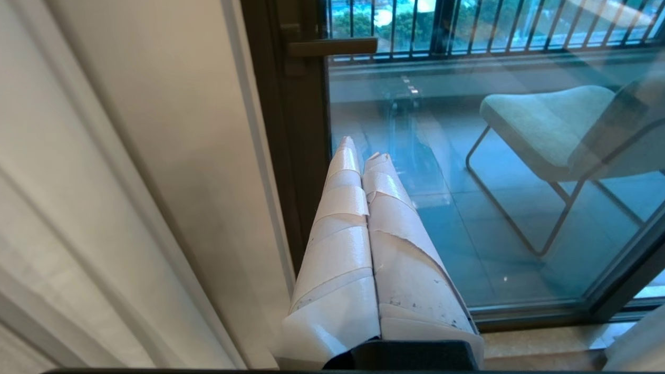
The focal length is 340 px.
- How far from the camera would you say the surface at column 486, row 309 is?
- Roughly 45.7 inches
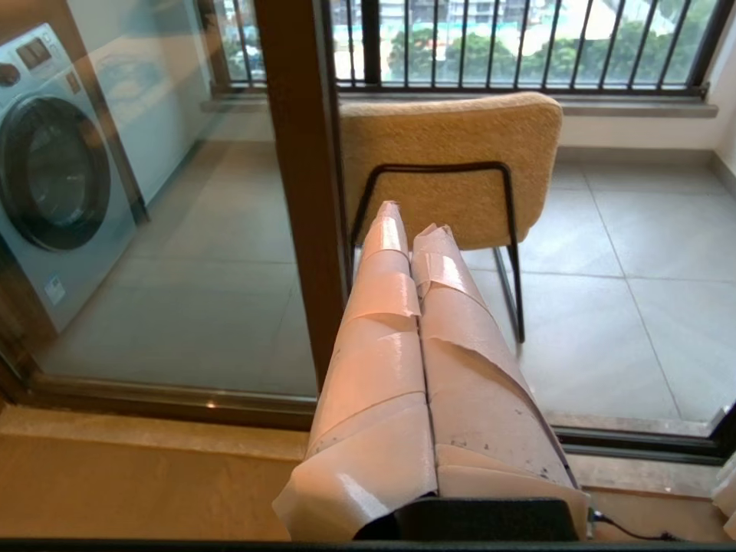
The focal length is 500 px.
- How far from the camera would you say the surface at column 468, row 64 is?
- Roughly 88.5 inches
